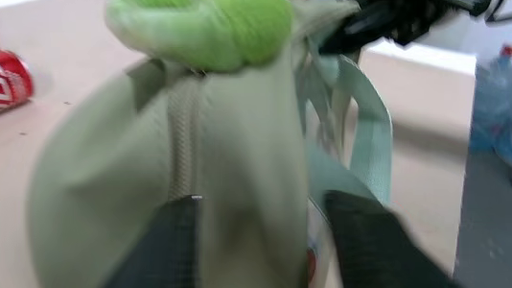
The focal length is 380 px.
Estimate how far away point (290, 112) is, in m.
0.115
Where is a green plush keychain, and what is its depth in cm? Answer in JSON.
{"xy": [208, 31], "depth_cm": 12.0}
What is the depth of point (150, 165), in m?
0.117
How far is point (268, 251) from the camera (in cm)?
10.6
